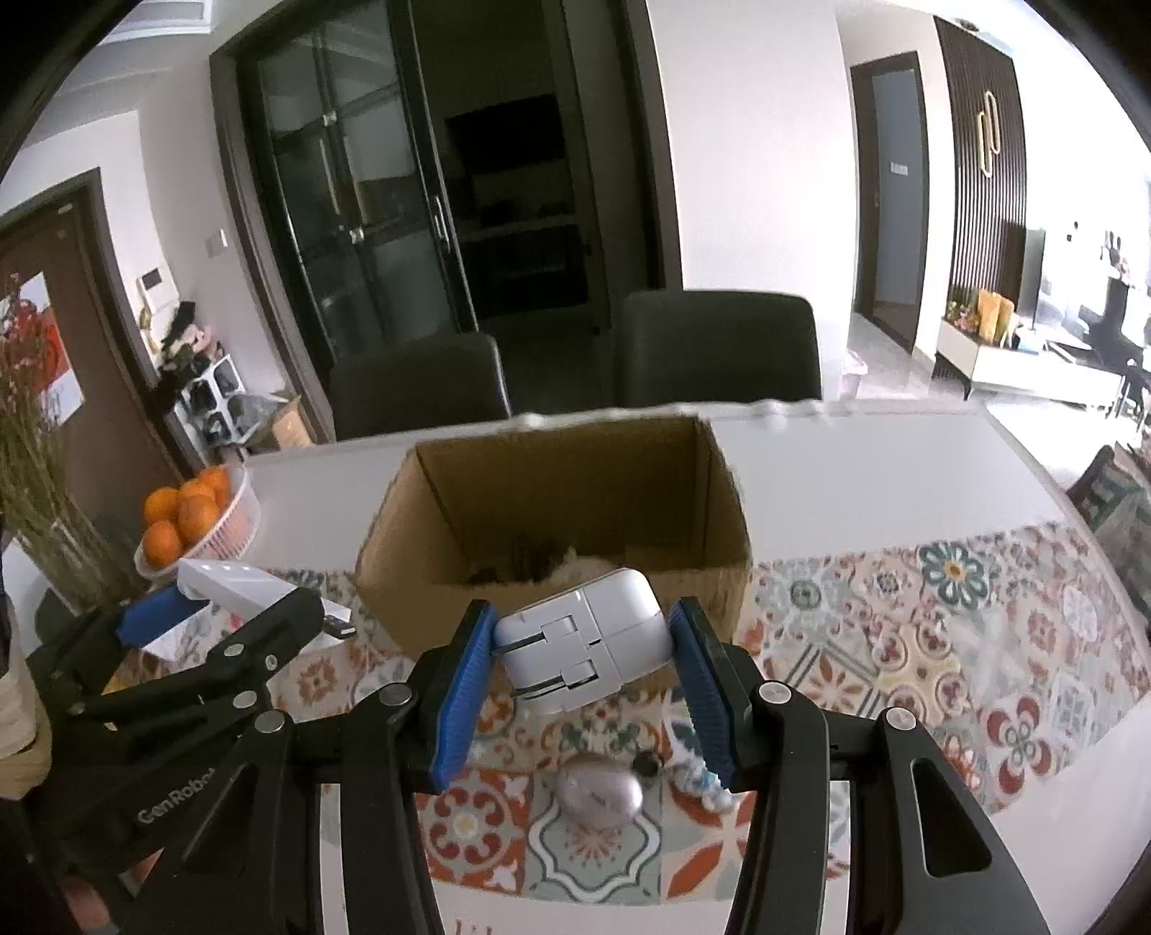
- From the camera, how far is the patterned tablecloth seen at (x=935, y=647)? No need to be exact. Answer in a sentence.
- It's 28 cm away.
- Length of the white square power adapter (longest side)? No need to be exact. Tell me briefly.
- Probably 4 cm.
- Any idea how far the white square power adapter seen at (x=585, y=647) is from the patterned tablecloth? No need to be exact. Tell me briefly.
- About 37 cm, straight-line.
